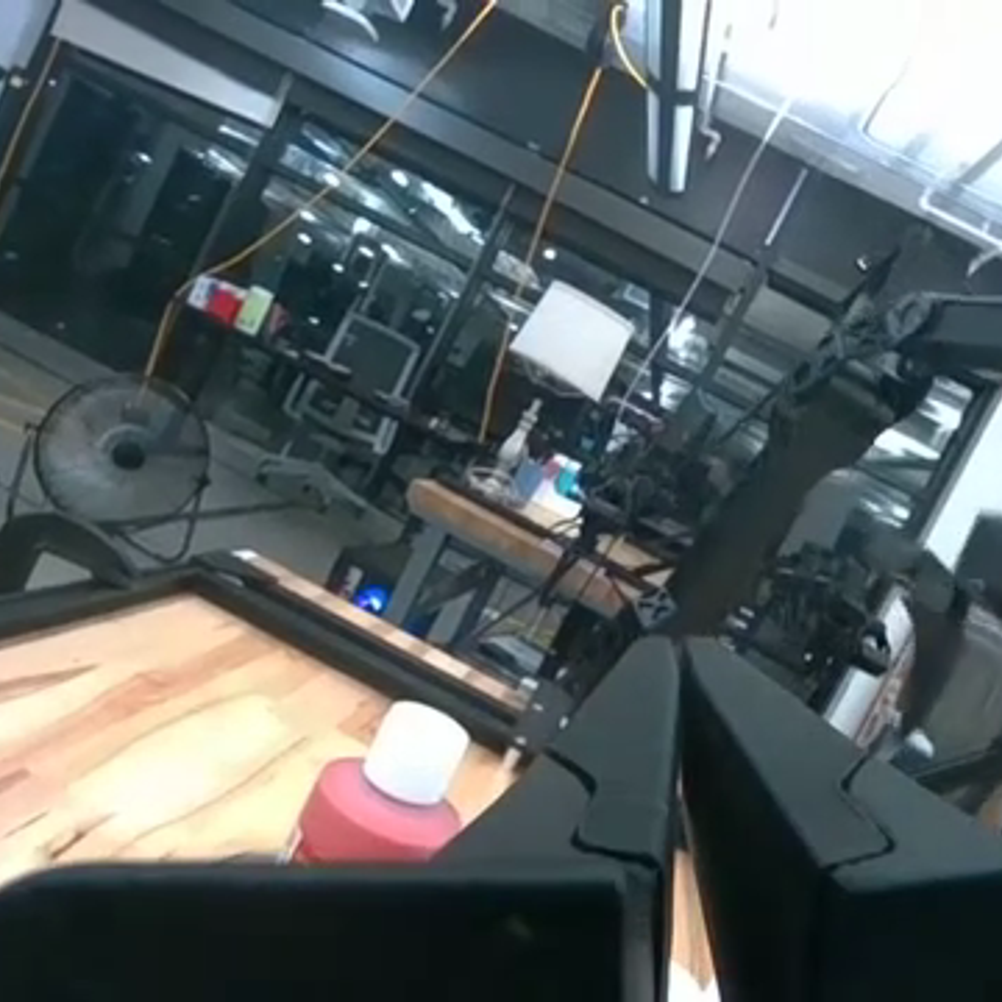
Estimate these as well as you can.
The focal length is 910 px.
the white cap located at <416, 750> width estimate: 2.7 centimetres
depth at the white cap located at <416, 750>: 27.4 centimetres
